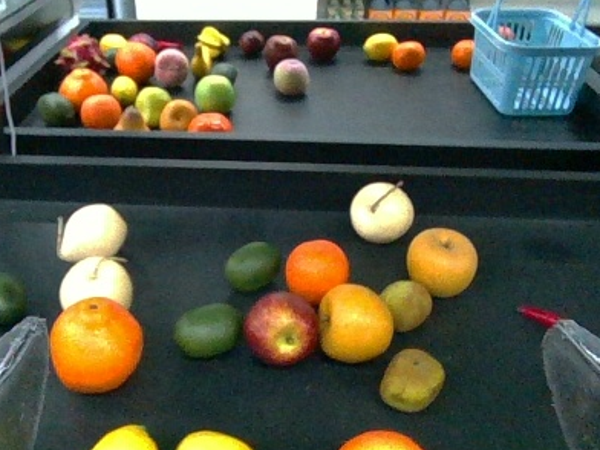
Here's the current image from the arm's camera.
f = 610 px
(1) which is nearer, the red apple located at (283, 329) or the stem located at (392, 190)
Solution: The red apple is the nearer one.
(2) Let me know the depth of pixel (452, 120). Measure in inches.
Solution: 47.8 inches, roughly.
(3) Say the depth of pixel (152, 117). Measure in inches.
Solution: 44.7 inches, roughly.
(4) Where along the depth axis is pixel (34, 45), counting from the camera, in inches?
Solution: The camera is 54.8 inches from pixel (34, 45).
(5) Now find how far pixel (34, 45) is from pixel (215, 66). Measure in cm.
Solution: Roughly 44.9 centimeters.
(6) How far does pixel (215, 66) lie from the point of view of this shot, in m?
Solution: Maybe 1.363 meters.
